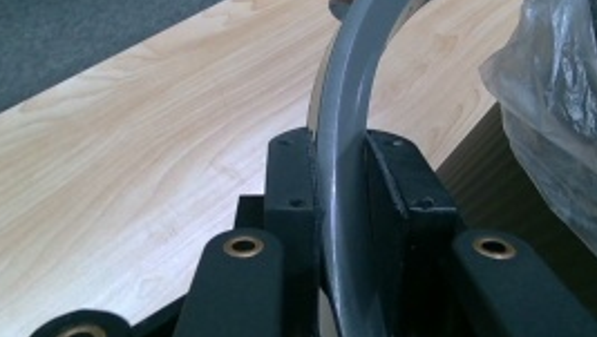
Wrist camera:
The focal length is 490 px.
Q1. Can you tell how far the surface at 126,204 is from the camera? Use cm. Just the number.
A1. 38.4

Q2. Estimate the camera's range to the surface at 298,148. Use cm. Just the number.
A2. 9.6

Q3. Estimate how far from the lens the surface at 349,297 is. Use cm. Just the number.
A3. 8.5

Q4. What depth does the camera see the surface at 222,21 at? Use cm. Just the number.
A4. 49.1

Q5. What's the 3D distance the surface at 173,59 to the surface at 298,148? Use cm. Just the number.
A5. 39.3

